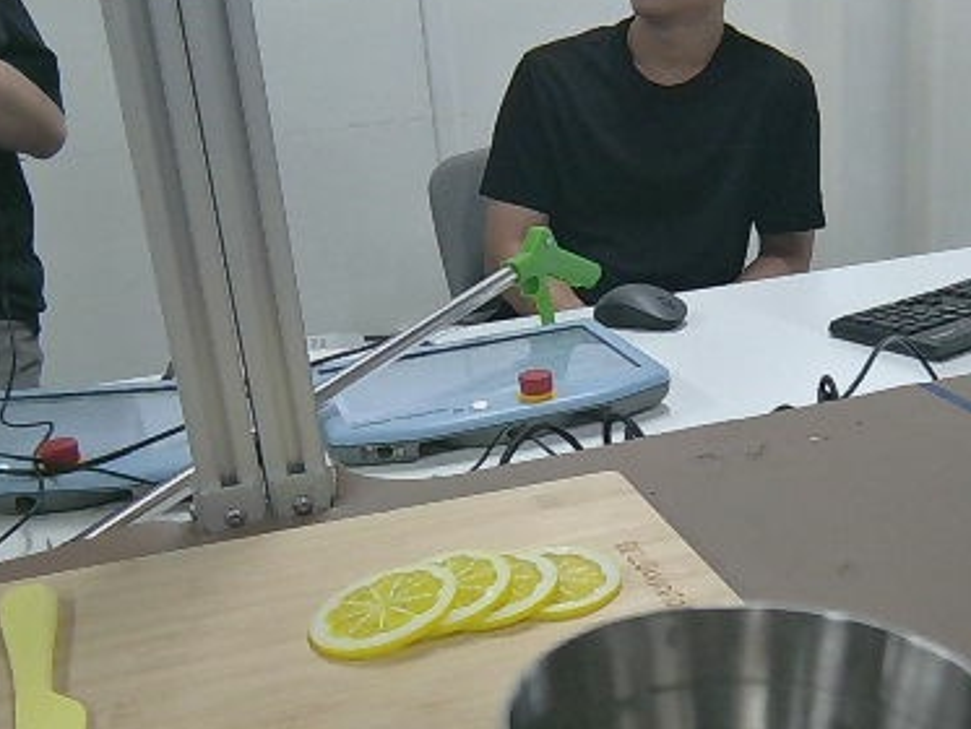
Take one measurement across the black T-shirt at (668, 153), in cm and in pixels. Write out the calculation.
Real size ≈ 48.0 cm
Edge pixels: (488, 168), (818, 141)
Apparent size = √((818 − 488)² + (168 − 141)²) = 331 px
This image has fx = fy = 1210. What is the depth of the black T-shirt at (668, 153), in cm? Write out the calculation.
Distance = focal length × real size / apparent size = 1210 × 48.0 / 331 = 175.5 cm
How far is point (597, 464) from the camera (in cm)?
66.5
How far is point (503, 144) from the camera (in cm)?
173.3
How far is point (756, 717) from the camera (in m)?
0.14
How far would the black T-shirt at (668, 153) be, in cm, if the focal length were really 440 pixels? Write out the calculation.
Distance = focal length × real size / apparent size = 440 × 48.0 / 331 = 63.8 cm
